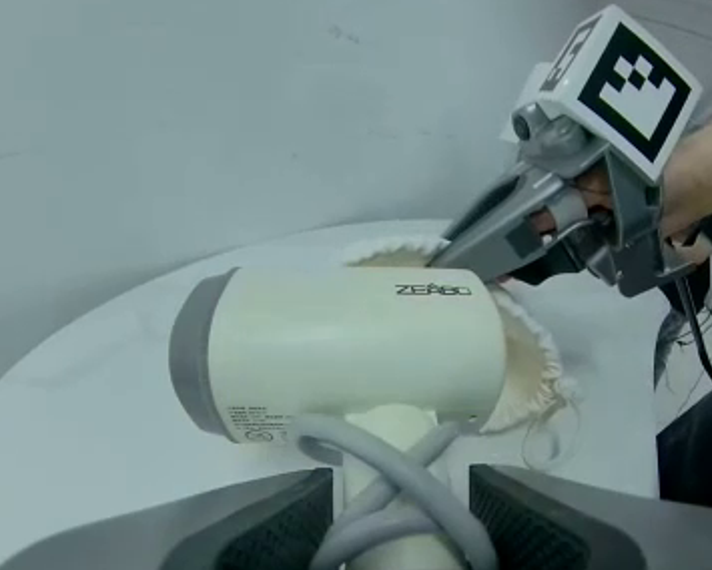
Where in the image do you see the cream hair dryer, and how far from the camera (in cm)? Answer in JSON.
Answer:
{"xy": [351, 350], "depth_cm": 9.5}

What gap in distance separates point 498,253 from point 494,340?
0.287ft

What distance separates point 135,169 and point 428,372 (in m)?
0.375

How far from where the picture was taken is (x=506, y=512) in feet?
0.195

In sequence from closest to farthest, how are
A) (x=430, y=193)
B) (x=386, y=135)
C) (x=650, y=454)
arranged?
(x=650, y=454) < (x=386, y=135) < (x=430, y=193)

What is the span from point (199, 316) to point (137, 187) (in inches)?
12.09

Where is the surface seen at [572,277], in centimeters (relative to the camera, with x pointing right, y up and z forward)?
(36.8, 2.1, 44.0)

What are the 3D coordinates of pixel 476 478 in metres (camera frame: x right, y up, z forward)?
(0.036, -0.060, 0.077)

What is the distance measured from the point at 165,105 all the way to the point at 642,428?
0.589m

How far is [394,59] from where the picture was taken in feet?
1.584

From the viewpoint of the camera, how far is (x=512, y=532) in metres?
0.056

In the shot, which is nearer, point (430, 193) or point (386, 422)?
point (386, 422)

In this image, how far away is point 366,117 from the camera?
0.502 metres

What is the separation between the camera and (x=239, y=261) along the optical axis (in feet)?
1.303

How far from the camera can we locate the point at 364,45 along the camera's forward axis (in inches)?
16.97

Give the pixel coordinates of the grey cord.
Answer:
(396, 514)

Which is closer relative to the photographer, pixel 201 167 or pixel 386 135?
pixel 201 167

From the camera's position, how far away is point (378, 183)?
0.590 metres

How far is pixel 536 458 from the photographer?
17.0 cm
